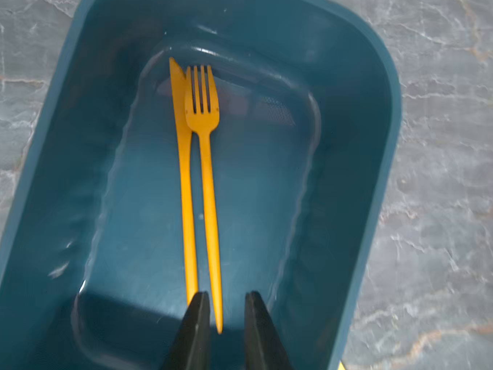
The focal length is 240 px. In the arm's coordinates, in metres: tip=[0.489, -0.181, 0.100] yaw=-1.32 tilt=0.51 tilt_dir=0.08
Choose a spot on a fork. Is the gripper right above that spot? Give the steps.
Fork: at (200, 103)
Going straight down, the gripper lands at: (212, 248)
Offset right in the picture ≈ -0.009 m
Offset up in the picture ≈ 0.095 m
Picture right, in the arm's axes = (cos(yaw), sin(yaw)) = (cos(-1.32), sin(-1.32)) = (0.248, -0.969)
Picture up, in the arm's axes = (-sin(yaw), cos(yaw)) = (0.969, 0.248)
Move = offset right × picture right + offset up × picture up = -0.009 × (0.248, -0.969) + 0.095 × (0.969, 0.248) = (0.090, 0.032) m
New position = tip + move = (0.489, -0.181) + (0.090, 0.032) = (0.579, -0.149) m
Length of the move = √(0.090² + 0.032²) = 0.096 m
Lined up (within 0.02 m)? 0.096 ≥ 0.02, so no
